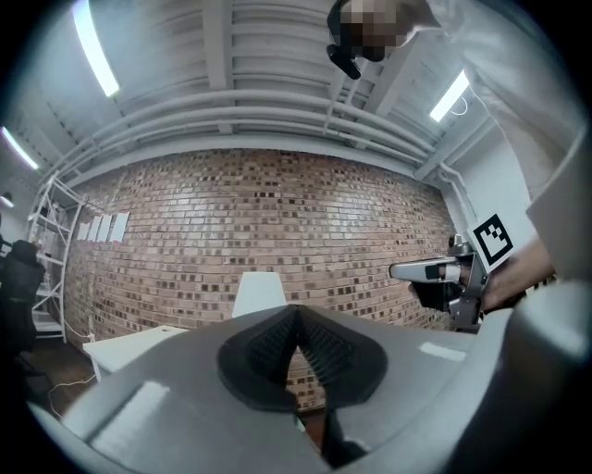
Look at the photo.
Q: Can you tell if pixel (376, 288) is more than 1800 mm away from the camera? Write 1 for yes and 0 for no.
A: 0
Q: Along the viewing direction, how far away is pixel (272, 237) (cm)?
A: Its depth is about 100.5 cm.
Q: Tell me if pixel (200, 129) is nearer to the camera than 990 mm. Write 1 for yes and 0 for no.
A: 0
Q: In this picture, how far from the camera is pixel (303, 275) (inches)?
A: I'd estimate 37.6 in.
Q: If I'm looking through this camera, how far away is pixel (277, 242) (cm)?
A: About 100.1 cm from the camera.
